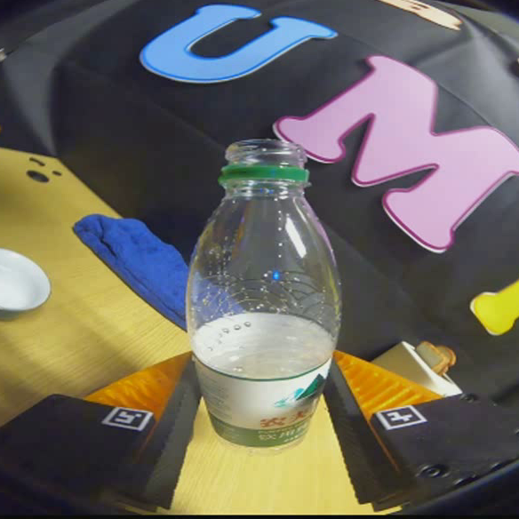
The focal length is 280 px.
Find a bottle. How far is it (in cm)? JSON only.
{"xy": [262, 289], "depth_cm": 10.1}
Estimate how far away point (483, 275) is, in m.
0.49
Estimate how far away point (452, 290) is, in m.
0.52
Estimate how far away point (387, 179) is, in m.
0.47
